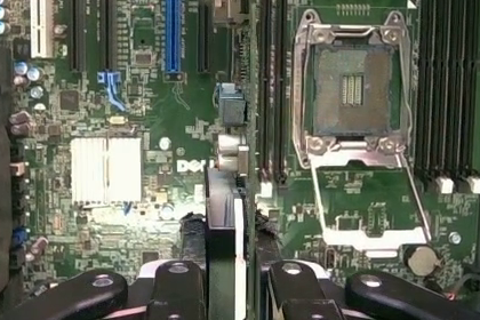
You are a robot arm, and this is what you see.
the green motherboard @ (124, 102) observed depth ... 11.4 inches
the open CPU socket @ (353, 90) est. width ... 2.9 inches
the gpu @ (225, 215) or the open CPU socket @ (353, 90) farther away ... the open CPU socket
